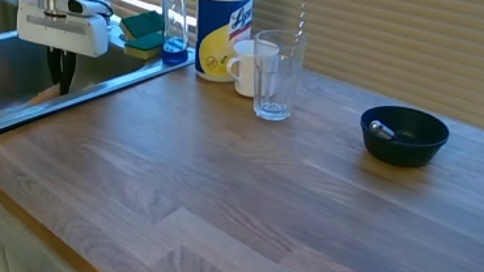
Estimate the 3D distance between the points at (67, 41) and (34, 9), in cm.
9.1
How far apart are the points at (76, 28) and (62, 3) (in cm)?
5.3
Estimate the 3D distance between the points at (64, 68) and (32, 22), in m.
0.11
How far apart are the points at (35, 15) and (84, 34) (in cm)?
12.0
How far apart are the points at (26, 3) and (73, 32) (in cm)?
12.0
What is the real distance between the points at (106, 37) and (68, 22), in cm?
7.6
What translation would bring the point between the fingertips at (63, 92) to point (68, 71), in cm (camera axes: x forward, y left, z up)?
-3.1, -1.8, 3.8
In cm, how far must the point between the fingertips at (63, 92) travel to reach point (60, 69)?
5.3
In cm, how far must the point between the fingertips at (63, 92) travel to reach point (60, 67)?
5.9
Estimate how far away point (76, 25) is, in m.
0.97
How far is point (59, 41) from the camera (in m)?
1.00
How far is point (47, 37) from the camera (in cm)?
100.8
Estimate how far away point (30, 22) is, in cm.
101.5
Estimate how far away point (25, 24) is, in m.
1.02
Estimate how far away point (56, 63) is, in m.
1.03
